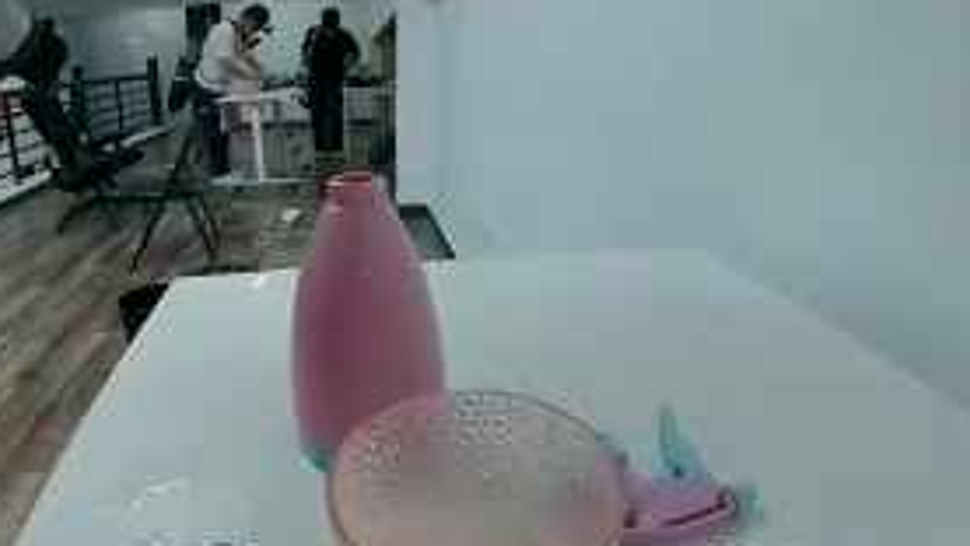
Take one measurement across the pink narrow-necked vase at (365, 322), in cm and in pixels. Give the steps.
Actual size ≈ 6.7 cm
Endpoints: (295, 322), (435, 322)
Size in the image = 435 - 295 = 140 px
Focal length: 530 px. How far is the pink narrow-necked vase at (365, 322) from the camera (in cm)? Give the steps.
Depth = focal length × actual size / size in the image = 530 × 6.7 / 140 = 25.4 cm
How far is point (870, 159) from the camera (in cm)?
42.9
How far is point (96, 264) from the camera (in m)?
2.60
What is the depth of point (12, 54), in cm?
15.8
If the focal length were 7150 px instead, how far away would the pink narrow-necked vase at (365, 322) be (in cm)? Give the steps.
Depth = focal length × actual size / size in the image = 7150 × 6.7 / 140 = 342.2 cm
